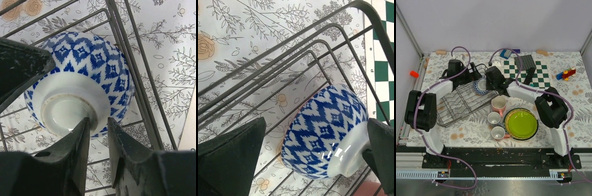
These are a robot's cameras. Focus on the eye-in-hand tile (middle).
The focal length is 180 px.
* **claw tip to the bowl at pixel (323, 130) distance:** 0.015 m
